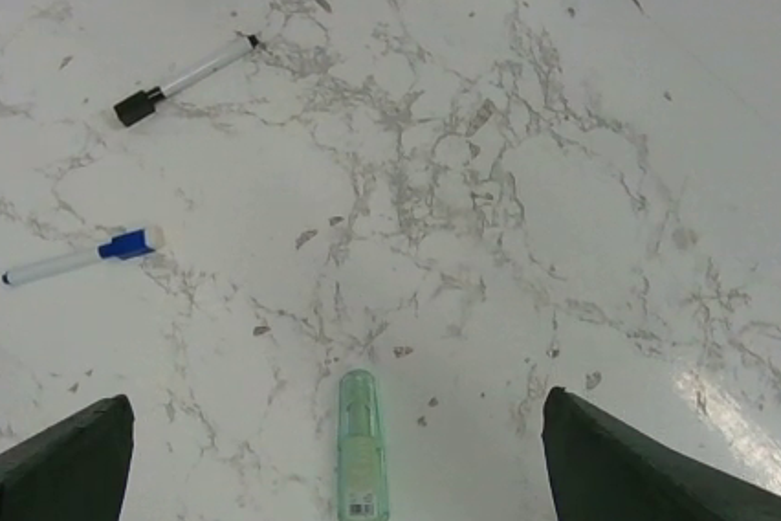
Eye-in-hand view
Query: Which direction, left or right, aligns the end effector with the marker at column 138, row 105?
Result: left
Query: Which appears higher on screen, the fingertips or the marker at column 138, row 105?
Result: the marker at column 138, row 105
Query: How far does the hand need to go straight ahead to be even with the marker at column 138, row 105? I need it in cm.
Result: 32.6
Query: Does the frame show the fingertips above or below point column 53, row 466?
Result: above
